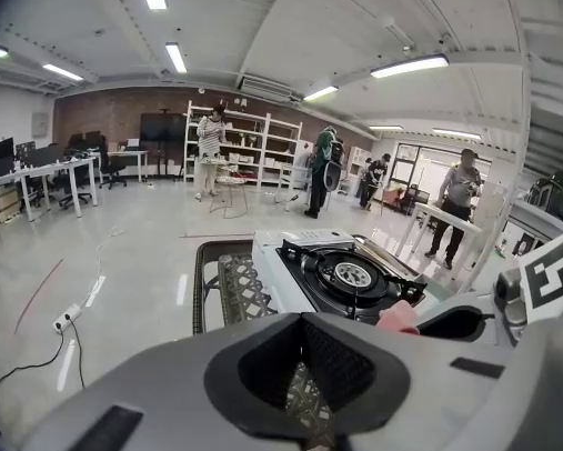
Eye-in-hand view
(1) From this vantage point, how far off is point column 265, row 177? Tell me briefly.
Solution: Roughly 4.85 meters.
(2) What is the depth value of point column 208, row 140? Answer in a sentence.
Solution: The camera is 2.61 meters from point column 208, row 140.
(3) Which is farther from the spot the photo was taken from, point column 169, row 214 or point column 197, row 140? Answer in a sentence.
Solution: Point column 197, row 140 is more distant.
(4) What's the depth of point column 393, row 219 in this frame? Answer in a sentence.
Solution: That's 3.72 meters.
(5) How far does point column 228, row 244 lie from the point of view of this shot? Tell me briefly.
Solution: Roughly 0.46 meters.
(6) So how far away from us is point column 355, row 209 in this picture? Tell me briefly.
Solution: About 3.92 meters.
